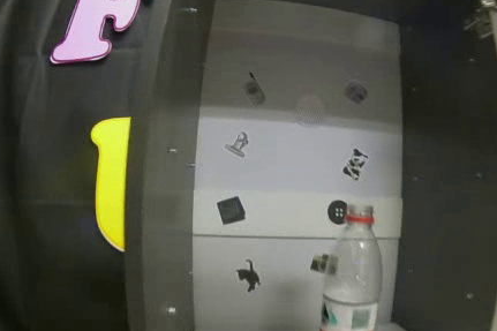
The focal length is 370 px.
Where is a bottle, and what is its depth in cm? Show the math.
Location: (354, 261)
Opposite edges: (323, 297), (378, 302)
Span in pixels = √((378 - 323)² + (302 - 297)²) = 55 px
Real span ≈ 5.3 cm
Depth = focal length · real span / span in pixels = 370 · 5.3 / 55 = 35.7 cm
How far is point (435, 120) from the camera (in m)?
0.482
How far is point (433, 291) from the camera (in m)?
0.469
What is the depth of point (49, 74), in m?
0.664
